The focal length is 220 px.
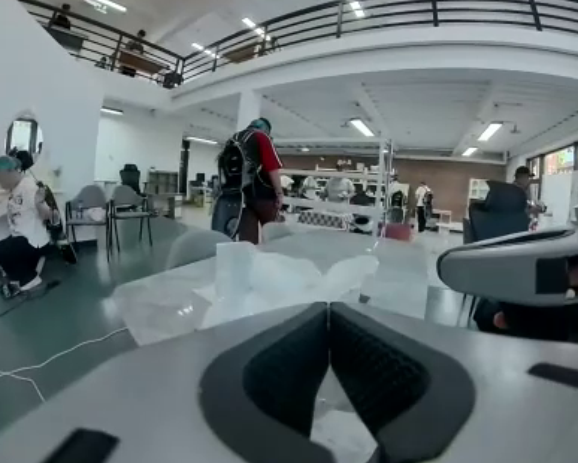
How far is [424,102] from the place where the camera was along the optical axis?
2.81 m

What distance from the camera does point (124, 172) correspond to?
3.81 meters

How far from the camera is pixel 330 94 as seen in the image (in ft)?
10.54

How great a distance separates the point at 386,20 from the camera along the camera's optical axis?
1830mm

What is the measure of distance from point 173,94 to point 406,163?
5201mm

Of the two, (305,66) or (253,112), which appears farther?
(253,112)

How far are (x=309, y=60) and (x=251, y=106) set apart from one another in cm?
110.1

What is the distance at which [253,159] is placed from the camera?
5.789 feet

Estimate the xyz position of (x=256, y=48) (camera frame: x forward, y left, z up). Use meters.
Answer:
(3.035, 0.652, 3.002)

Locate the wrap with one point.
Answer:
[274, 274]

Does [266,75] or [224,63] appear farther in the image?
[224,63]

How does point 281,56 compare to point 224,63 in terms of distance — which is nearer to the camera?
point 281,56

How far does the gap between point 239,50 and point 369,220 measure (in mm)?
3559

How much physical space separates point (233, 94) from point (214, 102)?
0.66m

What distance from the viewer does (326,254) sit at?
92.0 centimetres

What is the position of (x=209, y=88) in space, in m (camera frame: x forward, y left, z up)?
(3.369, 1.443, 2.394)

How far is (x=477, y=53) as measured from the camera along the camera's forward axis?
1.30m

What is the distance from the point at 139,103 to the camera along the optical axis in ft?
11.20
